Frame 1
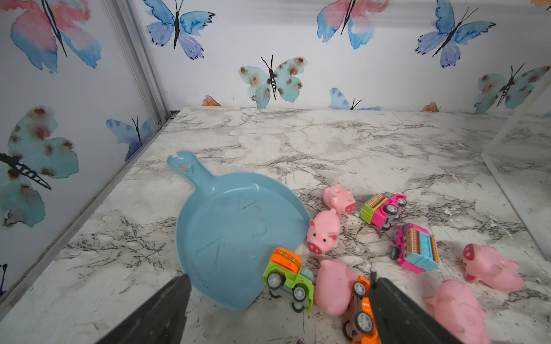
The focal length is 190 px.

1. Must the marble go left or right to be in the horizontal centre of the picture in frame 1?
left
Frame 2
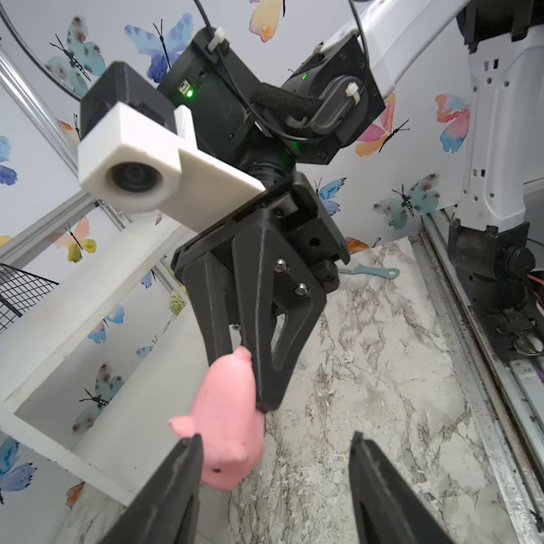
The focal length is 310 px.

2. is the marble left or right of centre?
right
